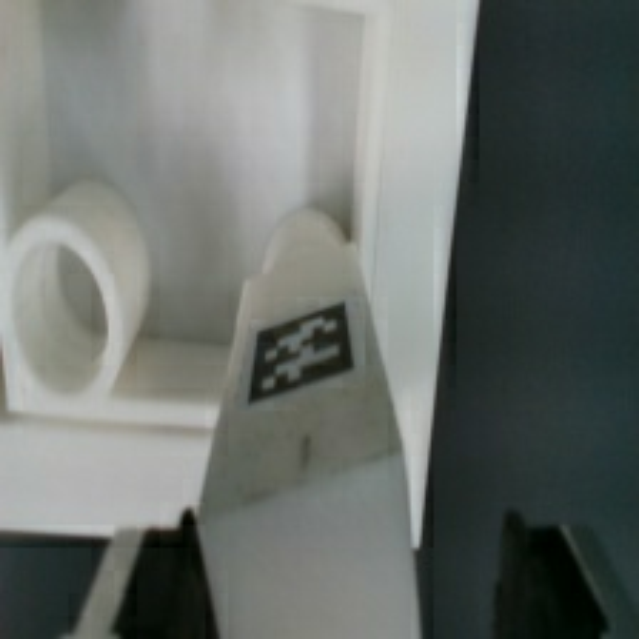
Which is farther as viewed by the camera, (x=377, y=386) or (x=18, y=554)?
(x=18, y=554)

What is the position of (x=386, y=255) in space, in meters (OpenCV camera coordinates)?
(0.018, -0.009, 0.127)

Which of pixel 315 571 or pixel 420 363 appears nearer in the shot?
pixel 315 571

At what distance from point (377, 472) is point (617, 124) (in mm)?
132

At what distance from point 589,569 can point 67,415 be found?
5.44 inches

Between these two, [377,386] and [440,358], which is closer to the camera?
[377,386]

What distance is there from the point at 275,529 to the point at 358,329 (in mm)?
32

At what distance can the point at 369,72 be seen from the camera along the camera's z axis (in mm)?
125

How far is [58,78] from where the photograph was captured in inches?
5.48

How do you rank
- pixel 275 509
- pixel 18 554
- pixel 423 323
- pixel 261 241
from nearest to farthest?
pixel 275 509 → pixel 423 323 → pixel 261 241 → pixel 18 554

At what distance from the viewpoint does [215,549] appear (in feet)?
0.232

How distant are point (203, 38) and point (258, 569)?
3.97 inches

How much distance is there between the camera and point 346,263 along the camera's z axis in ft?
0.376

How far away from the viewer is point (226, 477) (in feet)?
0.246

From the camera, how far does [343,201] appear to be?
15.1 centimetres

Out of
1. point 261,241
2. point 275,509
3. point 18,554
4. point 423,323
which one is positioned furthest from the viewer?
point 18,554

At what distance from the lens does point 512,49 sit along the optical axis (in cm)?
14.4

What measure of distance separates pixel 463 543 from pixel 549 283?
2.62 inches

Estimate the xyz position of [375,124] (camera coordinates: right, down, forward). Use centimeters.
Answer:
(1.4, -2.9, 12.0)

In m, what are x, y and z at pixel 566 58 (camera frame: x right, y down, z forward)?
(0.078, -0.046, 0.145)

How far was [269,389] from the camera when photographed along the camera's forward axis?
8.8 centimetres

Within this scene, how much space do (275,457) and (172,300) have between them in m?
0.095

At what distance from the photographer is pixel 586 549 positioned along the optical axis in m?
0.075
